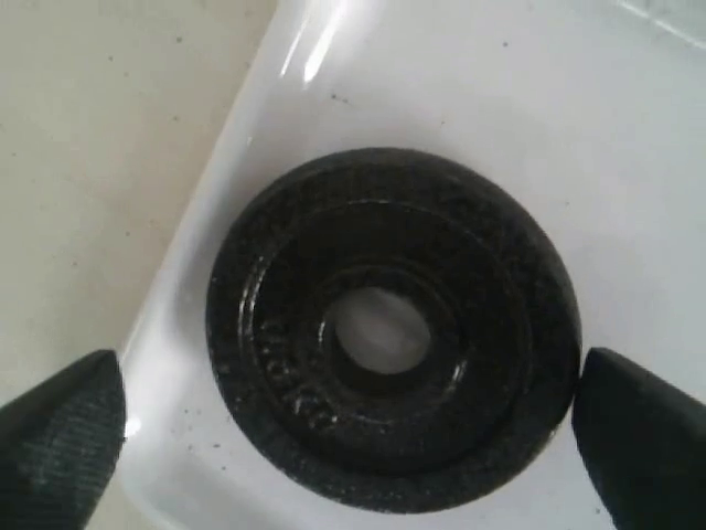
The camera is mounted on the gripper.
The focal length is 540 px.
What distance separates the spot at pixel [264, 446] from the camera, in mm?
124 mm
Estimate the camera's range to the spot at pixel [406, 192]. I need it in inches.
4.5 in
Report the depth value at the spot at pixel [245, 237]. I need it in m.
0.123 m
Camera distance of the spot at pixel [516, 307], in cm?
11.4 cm
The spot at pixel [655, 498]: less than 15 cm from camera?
yep
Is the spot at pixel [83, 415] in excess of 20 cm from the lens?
nope
